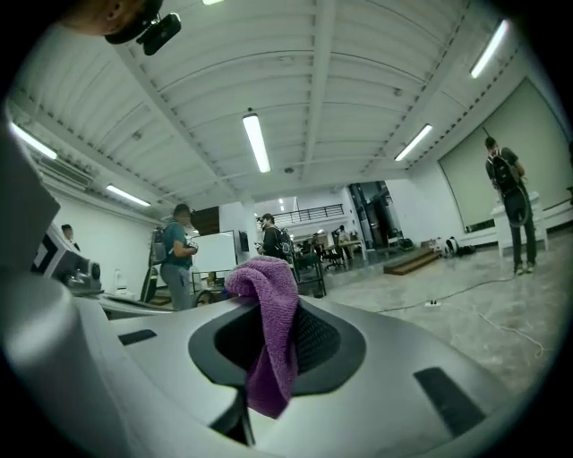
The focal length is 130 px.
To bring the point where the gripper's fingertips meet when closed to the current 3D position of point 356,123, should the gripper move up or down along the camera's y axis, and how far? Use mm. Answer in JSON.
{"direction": "up", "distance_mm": 1781}

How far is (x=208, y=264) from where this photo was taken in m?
2.680

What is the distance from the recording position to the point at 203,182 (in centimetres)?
252.9

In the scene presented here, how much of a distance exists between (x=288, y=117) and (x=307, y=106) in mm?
301

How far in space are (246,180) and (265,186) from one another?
0.516 meters

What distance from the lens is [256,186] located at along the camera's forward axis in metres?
3.266

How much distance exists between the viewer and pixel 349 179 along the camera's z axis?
3226 millimetres

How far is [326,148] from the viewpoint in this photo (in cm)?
229.1

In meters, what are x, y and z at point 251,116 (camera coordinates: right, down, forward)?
(-0.353, -1.253, 1.239)

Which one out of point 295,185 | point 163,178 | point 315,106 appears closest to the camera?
point 315,106

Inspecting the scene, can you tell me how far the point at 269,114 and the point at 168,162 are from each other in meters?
1.884

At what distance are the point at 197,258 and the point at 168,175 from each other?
1.852m

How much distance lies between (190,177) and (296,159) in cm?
220.8

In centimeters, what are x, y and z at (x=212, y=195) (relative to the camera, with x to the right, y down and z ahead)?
(-180.9, -85.5, 321.4)

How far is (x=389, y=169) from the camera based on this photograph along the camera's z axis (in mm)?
3182

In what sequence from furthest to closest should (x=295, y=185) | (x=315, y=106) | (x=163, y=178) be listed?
(x=295, y=185), (x=163, y=178), (x=315, y=106)

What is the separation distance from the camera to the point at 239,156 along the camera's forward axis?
2178mm

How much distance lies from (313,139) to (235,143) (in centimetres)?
125.4

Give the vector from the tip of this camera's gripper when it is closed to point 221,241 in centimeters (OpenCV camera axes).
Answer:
(-131.4, 22.0, 266.3)

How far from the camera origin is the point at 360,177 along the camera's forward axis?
3.225m

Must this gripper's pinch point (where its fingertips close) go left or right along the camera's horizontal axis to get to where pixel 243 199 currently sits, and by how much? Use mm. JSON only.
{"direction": "left", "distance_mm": 959}

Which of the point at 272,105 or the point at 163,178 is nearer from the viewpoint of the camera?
the point at 272,105

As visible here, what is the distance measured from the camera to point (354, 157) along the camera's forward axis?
8.316ft

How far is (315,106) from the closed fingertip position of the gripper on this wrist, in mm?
2024

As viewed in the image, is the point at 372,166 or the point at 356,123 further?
the point at 372,166

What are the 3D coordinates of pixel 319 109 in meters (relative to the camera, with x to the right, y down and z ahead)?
(0.461, -1.507, 1.353)

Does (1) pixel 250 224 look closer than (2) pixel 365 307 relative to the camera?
No
